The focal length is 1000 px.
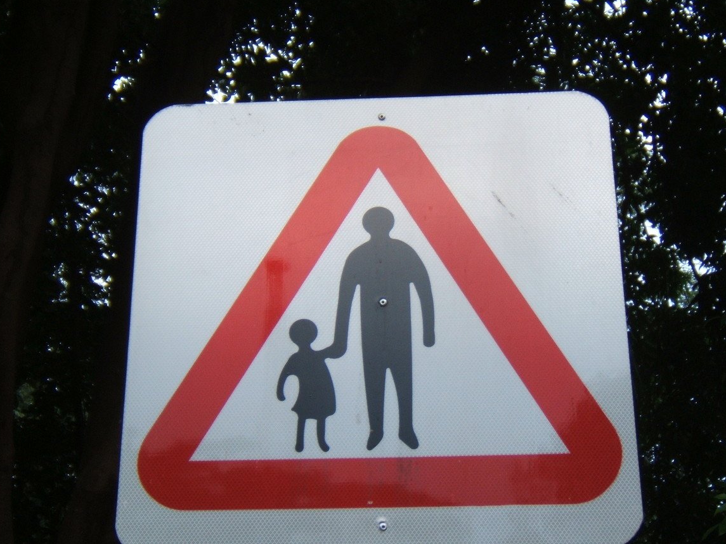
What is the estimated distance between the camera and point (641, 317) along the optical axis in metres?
6.78

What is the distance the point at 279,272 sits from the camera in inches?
57.3

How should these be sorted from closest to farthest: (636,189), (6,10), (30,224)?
(30,224)
(6,10)
(636,189)

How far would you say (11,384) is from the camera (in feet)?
11.0

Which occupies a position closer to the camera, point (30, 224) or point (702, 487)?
point (30, 224)

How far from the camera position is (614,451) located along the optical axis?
1356 millimetres

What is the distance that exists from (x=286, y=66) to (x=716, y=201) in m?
2.83

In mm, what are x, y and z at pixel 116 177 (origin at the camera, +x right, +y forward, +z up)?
(-1564, 6391, 598)

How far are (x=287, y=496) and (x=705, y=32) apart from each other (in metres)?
5.25

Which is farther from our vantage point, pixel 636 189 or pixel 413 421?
pixel 636 189

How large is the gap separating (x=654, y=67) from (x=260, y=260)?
5.24 meters

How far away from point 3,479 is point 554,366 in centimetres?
250

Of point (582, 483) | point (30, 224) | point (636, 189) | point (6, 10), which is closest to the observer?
point (582, 483)

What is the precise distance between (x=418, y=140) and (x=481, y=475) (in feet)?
1.70

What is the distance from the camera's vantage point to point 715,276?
592cm

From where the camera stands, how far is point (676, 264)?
717 cm

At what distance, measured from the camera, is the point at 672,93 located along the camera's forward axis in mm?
6071

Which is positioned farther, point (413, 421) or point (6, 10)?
point (6, 10)

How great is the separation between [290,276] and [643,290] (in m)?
6.02

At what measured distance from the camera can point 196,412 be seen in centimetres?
139

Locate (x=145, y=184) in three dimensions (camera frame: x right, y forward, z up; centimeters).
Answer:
(-33, 154, 13)

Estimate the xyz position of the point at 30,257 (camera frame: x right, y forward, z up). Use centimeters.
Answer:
(-115, 347, 5)

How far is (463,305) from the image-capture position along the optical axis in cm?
141
